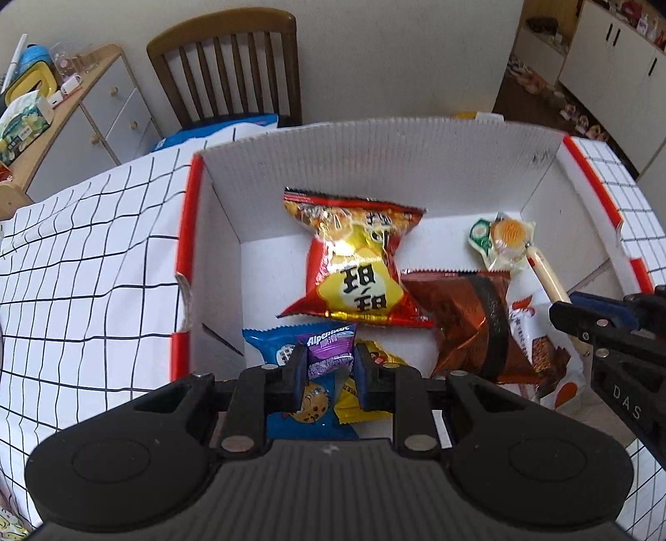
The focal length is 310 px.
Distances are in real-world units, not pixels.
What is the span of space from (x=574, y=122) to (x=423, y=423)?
2507 mm

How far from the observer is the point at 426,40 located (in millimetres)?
746

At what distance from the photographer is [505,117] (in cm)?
151.7

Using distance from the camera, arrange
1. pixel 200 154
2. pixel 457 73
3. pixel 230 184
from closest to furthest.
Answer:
pixel 200 154 < pixel 230 184 < pixel 457 73

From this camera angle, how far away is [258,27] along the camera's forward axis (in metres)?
0.59

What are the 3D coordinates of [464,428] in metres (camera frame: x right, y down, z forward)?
(0.036, 0.040, 0.069)

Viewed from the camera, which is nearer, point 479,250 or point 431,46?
point 479,250

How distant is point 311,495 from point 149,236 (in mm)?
286

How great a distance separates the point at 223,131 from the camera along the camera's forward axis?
31.2 cm

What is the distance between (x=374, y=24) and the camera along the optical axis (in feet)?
2.28

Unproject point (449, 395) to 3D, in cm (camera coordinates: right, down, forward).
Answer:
(3.8, 3.7, 8.7)

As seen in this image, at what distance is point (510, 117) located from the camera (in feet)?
4.98

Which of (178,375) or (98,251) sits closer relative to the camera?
(178,375)

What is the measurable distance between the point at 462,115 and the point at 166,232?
1.18 metres

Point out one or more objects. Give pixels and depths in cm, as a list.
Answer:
- cardboard box [217, 233]: 19.5 cm
- drawer cabinet [96, 121]: 52.6 cm
- purple candy [331, 352]: 14.9 cm
- jelly cup [504, 237]: 22.0 cm
- checked cloth [83, 258]: 26.8 cm
- large chip bag [354, 266]: 18.1 cm

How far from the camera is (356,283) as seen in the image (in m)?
0.18

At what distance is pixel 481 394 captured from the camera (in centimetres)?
8.1

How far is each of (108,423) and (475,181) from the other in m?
0.27
